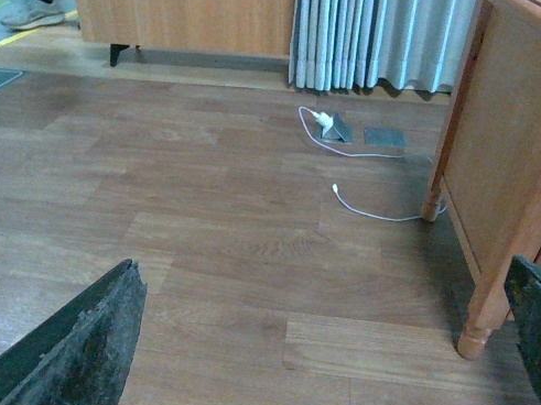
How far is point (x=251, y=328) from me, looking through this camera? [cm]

It's about 77.2 cm away.

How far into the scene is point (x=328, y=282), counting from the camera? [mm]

I'd estimate 871 mm.

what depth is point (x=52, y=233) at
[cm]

96.8 cm, roughly.

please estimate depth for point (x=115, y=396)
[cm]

9.3 cm.

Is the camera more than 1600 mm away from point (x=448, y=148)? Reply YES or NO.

NO.

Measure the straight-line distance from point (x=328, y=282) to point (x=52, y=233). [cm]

Close to 60.8 cm.

